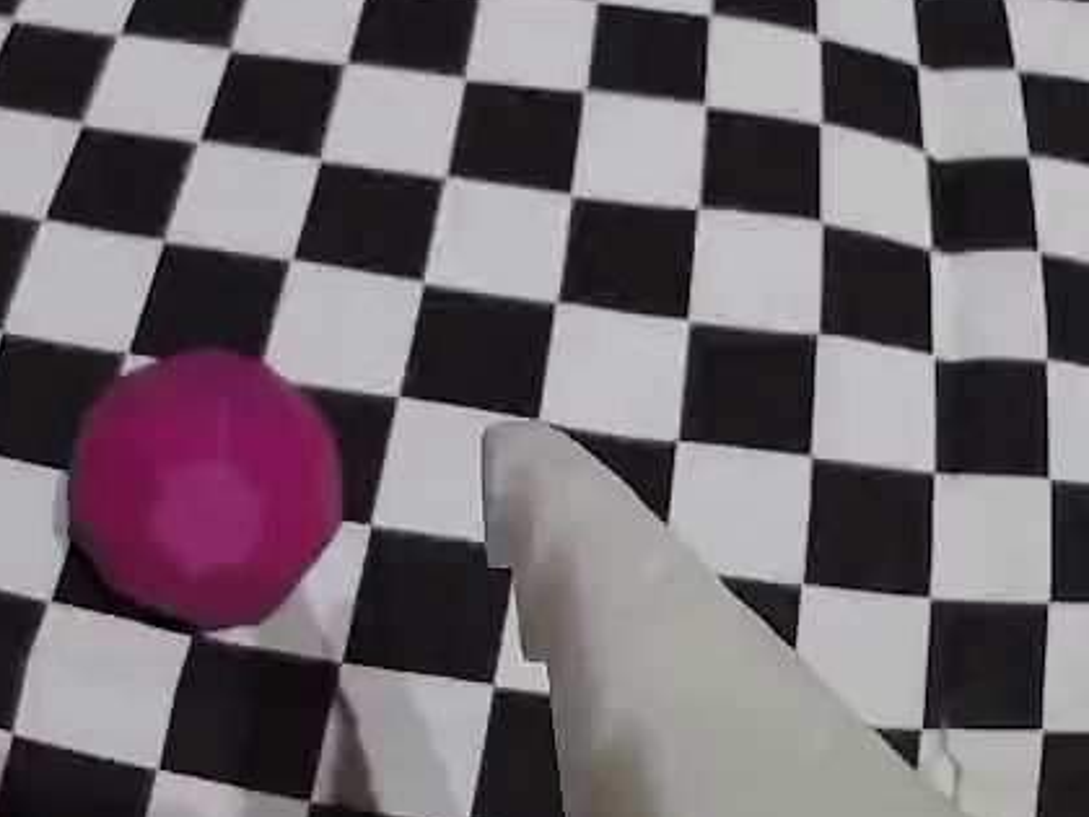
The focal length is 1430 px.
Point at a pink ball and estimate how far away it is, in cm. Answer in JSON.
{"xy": [203, 475], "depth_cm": 16.0}
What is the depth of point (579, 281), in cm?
21.0
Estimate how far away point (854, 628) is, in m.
0.177
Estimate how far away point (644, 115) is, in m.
0.227
